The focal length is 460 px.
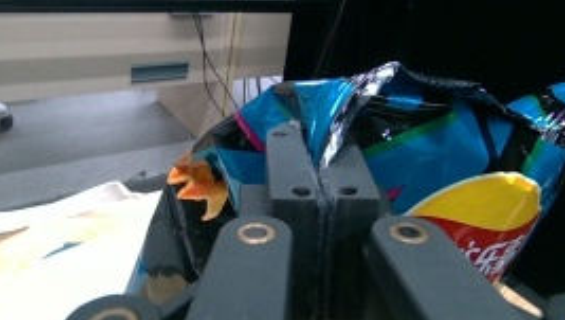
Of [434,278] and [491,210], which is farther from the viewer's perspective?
[491,210]

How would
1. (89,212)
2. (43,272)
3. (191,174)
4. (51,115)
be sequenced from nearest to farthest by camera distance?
(191,174), (43,272), (89,212), (51,115)

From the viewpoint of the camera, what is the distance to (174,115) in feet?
6.825

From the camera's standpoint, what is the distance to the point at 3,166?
5.053 ft

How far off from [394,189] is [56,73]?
1456mm

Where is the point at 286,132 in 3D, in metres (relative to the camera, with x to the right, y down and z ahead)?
(0.001, -0.007, 0.114)

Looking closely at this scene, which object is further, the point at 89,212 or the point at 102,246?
the point at 89,212

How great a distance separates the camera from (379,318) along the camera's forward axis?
7.7 cm

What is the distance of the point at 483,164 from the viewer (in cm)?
12.6

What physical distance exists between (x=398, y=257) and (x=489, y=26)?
4.276 feet

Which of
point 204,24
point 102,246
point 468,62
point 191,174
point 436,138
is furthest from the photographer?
point 204,24

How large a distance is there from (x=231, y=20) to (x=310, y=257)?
1.601 meters

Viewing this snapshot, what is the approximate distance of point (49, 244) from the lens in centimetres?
47.8

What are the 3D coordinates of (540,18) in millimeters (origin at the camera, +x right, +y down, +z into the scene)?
(613, -338, 1101)

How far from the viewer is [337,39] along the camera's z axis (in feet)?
4.718

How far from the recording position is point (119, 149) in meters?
1.763

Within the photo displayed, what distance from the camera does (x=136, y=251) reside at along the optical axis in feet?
1.329

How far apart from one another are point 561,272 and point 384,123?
1.306m

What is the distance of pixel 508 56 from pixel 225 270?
1294mm

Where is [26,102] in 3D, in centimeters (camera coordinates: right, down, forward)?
(-113.8, -25.3, 196.6)

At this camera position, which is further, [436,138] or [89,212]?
[89,212]

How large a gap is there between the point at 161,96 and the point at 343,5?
3.578ft

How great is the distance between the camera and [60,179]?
153.2cm
